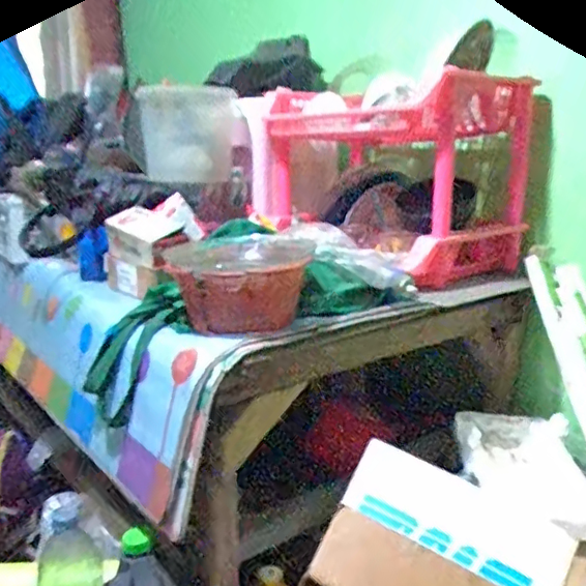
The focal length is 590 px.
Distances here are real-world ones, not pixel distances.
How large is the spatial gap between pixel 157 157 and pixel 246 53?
13.67 inches

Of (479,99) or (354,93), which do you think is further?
(354,93)

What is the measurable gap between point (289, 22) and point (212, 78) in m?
0.26

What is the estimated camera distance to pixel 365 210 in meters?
1.16

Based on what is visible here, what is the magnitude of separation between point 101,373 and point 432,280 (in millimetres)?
566

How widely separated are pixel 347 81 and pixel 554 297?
0.59 metres

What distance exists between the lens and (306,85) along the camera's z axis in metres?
1.42

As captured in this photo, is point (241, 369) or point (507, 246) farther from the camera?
point (507, 246)

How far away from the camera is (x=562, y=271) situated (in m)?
1.06

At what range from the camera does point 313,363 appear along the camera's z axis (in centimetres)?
82.7

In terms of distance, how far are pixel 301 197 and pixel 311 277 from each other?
0.48 metres

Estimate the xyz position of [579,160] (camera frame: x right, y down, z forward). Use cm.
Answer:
(50.8, -23.4, 104.4)

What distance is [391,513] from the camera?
72.2 centimetres

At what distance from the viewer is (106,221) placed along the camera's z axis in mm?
1070

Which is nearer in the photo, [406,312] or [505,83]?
[406,312]

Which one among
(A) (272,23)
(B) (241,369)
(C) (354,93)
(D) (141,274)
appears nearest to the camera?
(B) (241,369)

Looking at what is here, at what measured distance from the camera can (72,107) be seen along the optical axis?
1.90 metres

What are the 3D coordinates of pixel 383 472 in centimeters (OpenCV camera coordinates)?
(11.6, 23.0, 75.5)

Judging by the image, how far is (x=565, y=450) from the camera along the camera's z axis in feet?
3.41

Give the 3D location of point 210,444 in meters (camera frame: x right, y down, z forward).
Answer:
(-0.104, 0.192, 0.744)

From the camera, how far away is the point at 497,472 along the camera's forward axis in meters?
1.00

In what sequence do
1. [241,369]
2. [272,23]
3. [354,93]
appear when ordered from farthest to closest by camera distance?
[272,23]
[354,93]
[241,369]

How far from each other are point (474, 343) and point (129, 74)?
1428 millimetres
